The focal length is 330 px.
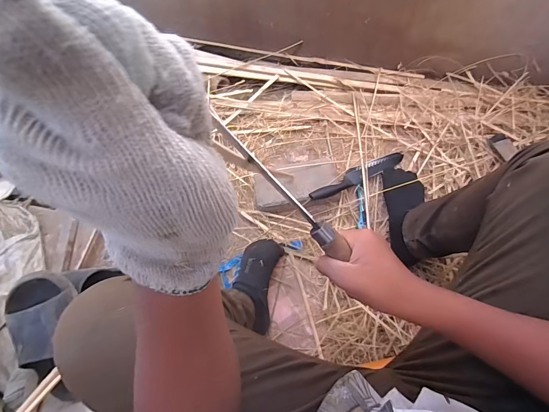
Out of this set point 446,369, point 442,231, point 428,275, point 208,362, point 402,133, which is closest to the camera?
point 208,362

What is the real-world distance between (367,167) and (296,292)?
35.3cm

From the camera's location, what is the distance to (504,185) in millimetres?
393

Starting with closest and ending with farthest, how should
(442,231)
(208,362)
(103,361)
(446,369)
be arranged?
(208,362)
(103,361)
(446,369)
(442,231)

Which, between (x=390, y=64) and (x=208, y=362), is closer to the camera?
(x=208, y=362)

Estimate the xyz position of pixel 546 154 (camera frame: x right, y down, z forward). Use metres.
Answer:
(0.315, -0.059, 0.355)

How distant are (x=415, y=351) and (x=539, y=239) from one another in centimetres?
21.3

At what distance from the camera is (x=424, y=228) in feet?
2.06

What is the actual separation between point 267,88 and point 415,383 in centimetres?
81.5

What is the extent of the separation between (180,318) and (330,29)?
0.86 meters

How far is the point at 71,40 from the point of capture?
82mm

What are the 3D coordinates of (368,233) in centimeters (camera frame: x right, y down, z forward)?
(10.9, 3.1, 37.2)

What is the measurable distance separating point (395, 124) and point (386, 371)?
2.087 ft

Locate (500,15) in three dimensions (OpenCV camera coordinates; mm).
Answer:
(512, -432, 687)

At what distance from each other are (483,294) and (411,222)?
277mm

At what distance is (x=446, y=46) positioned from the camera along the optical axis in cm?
79.0

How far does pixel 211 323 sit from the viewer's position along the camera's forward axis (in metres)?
0.24

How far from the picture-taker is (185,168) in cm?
12.1

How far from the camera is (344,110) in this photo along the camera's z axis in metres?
0.89

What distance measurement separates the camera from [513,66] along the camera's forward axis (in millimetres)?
761

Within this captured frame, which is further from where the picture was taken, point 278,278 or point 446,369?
point 278,278

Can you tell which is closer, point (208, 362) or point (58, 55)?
point (58, 55)

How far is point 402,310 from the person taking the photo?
0.33 metres
